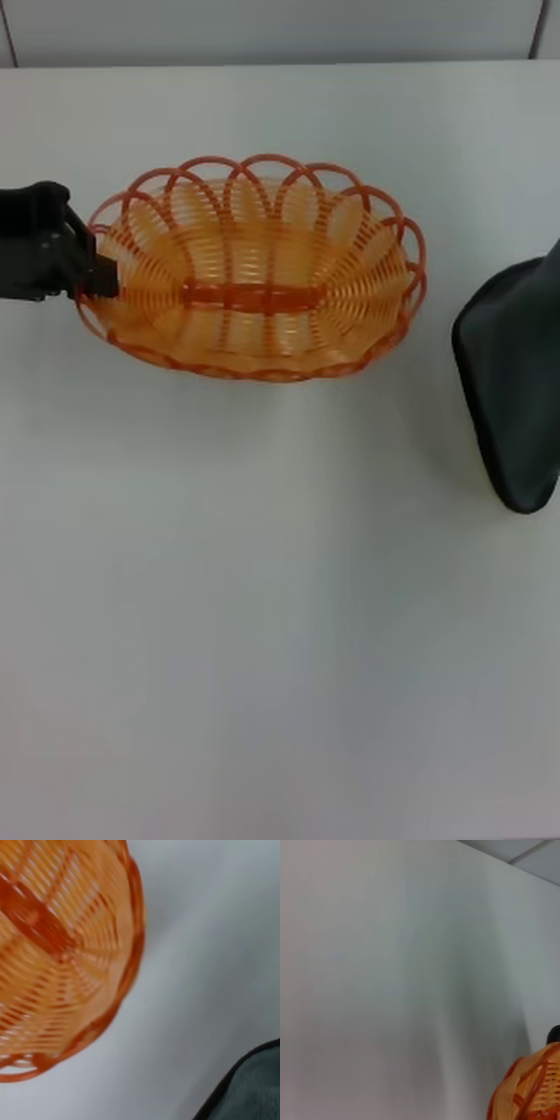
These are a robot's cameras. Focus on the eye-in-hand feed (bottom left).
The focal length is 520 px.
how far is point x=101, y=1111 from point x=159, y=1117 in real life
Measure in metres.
0.039 metres.
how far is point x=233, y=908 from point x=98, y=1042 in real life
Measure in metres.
0.126 metres.
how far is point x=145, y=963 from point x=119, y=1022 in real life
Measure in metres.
0.043 metres.
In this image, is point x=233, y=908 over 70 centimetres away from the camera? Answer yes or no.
No.
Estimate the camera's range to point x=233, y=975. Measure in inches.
13.4 inches.
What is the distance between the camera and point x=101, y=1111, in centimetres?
34.8 centimetres.
